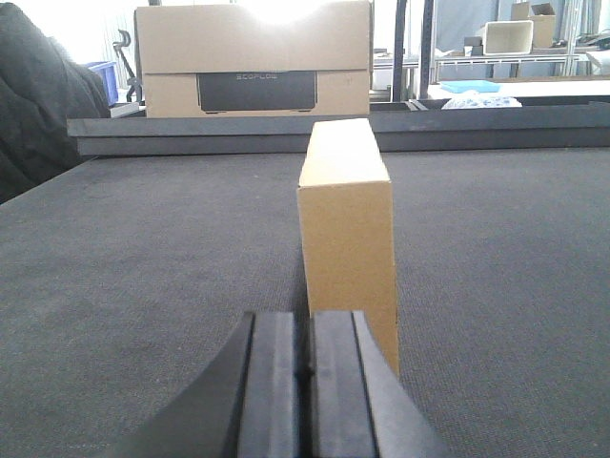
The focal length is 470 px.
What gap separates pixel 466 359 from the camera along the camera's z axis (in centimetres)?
35.6

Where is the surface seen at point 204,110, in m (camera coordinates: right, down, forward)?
(-0.193, -0.213, 1.017)

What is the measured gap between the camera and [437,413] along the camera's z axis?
307 millimetres

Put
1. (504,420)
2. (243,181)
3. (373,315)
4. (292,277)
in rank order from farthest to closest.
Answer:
(243,181) > (292,277) > (504,420) > (373,315)

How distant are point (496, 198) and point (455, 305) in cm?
32.3

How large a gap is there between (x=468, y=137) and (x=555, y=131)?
0.546 ft

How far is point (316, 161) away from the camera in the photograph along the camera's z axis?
29.7cm

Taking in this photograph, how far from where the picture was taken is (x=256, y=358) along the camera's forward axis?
0.095 metres

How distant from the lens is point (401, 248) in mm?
545

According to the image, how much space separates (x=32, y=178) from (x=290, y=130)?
63.5 cm

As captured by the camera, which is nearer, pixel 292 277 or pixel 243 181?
pixel 292 277

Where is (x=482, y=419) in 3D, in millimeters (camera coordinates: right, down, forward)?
(119, 133, 302)

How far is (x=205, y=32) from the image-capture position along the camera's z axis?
96.4cm

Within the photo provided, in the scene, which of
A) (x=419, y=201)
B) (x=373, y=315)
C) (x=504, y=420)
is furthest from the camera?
(x=419, y=201)

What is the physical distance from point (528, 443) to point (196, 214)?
1.614 ft

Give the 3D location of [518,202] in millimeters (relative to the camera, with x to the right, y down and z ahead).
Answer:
(316, -9, 671)

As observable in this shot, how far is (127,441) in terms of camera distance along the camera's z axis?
0.237ft

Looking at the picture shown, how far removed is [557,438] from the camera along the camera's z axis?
28.5 cm

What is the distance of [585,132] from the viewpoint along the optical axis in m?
0.948

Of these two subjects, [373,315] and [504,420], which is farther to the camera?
[504,420]

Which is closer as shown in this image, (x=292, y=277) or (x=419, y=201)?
(x=292, y=277)

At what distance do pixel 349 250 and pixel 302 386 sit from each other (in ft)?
0.490

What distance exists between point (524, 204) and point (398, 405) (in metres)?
0.657
